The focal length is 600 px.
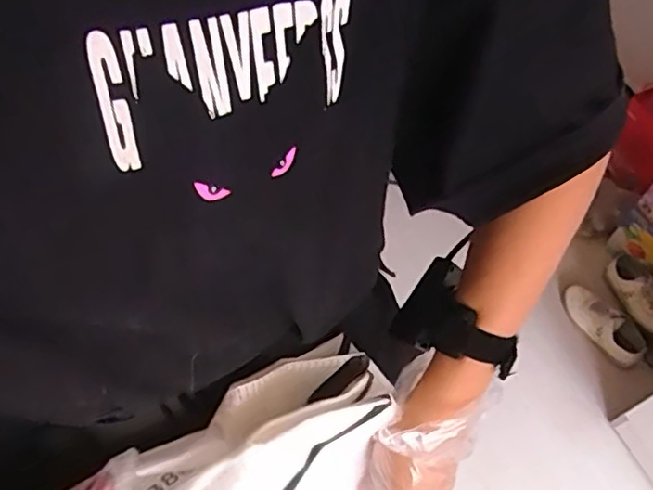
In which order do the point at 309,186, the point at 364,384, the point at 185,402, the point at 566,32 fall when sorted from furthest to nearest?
the point at 364,384, the point at 185,402, the point at 566,32, the point at 309,186

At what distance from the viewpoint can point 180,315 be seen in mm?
263

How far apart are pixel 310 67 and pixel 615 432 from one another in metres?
1.270

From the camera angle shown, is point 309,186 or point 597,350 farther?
point 597,350

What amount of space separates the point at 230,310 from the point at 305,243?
4.6 centimetres

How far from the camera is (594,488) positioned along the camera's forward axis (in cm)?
119.8

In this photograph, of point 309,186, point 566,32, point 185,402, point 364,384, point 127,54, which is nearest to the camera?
point 127,54

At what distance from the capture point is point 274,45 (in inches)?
7.76

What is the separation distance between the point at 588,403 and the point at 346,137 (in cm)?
122.9

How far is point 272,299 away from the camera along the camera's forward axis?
0.914 feet

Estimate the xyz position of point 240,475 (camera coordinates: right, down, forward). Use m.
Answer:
(-0.041, 0.111, 0.294)

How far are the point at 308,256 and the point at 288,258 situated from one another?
0.033 feet

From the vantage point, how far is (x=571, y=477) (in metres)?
1.221

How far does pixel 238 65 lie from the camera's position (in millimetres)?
194

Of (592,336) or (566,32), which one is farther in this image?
(592,336)

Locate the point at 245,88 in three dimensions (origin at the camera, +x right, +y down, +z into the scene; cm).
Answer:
(-2.6, -5.1, 19.8)

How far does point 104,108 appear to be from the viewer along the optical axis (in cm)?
19.1

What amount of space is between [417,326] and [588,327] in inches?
40.38

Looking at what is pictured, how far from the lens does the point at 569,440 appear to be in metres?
1.253

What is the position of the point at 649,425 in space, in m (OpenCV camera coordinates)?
(0.614, 0.343, 1.112)

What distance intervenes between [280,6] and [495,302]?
9.82 inches

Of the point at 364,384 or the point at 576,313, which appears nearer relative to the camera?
the point at 364,384

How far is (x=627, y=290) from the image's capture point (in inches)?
52.77
